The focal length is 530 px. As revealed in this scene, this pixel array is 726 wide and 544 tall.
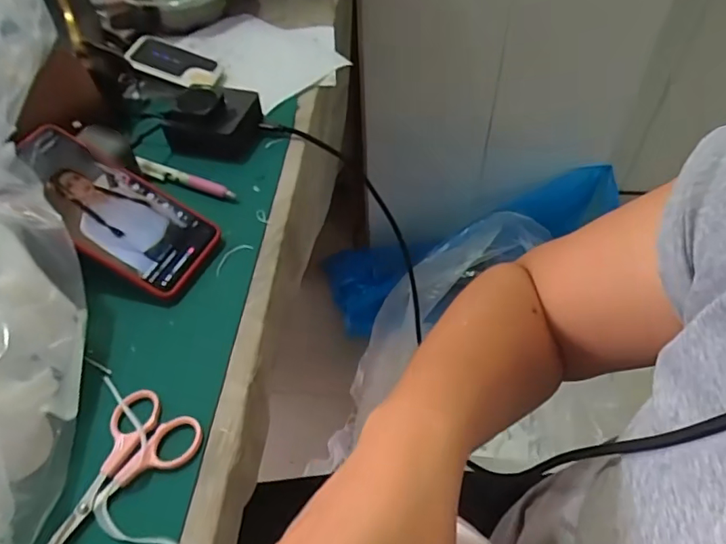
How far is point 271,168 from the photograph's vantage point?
510 mm

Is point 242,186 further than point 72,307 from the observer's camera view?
Yes

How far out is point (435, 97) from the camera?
109.6 centimetres

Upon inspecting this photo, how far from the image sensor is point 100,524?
1.009ft

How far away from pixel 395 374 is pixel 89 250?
2.290 ft

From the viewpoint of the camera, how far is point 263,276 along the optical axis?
0.424 m

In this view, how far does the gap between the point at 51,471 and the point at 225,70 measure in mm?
455

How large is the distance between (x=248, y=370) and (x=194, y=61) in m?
0.386

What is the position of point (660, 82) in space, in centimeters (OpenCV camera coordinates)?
(73.0, -46.5, 129.6)

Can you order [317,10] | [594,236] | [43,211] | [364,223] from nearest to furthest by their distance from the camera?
[594,236], [43,211], [317,10], [364,223]

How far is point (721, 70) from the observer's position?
1.394 metres

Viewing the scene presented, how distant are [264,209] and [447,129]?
2.638 feet

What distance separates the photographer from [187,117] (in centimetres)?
49.7

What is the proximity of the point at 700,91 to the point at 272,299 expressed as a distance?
1.457 m

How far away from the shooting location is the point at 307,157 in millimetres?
525

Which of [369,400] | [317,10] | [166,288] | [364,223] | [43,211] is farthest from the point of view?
[364,223]

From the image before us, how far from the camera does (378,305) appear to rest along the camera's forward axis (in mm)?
1079

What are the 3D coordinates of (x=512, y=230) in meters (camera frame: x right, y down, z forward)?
(0.248, -0.068, 0.876)

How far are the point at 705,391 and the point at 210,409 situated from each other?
0.921 ft

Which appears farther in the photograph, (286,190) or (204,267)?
(286,190)

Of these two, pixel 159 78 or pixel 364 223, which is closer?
pixel 159 78

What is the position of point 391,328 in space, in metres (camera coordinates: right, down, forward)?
(0.053, 0.104, 0.976)

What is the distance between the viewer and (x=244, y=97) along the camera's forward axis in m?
0.531
